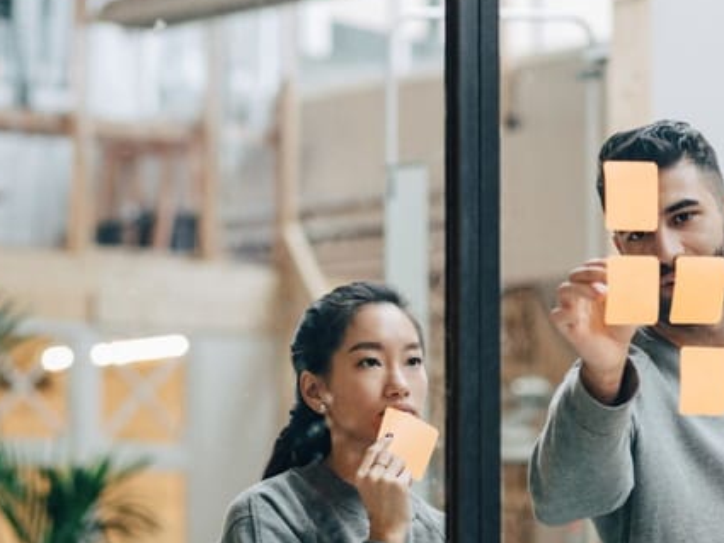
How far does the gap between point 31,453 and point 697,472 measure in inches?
56.1

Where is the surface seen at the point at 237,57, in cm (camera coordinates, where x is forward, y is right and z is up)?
(408, -23, 40)

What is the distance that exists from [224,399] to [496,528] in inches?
21.6

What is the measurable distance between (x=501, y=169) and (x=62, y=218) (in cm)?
137

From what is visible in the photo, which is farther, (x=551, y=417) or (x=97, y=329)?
(x=97, y=329)

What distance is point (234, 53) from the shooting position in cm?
409

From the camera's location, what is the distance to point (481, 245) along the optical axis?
10.6 feet

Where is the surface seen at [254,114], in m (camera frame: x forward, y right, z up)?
(3.98, -0.19, 0.29)

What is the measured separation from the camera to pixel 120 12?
478 centimetres

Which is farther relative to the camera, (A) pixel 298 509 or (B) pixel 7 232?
(B) pixel 7 232

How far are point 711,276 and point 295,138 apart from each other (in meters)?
0.81

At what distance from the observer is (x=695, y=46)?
11.4ft

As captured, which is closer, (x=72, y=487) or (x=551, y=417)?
(x=551, y=417)

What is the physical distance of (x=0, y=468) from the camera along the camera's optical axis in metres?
4.17

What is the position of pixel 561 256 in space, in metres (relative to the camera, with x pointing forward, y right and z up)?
(3.30, 0.30, 0.02)

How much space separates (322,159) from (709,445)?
2.68 ft

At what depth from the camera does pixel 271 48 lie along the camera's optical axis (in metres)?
3.93

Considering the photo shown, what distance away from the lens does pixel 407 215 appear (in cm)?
330

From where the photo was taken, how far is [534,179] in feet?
10.8

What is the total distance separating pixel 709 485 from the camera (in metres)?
3.35

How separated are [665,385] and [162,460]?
0.99m
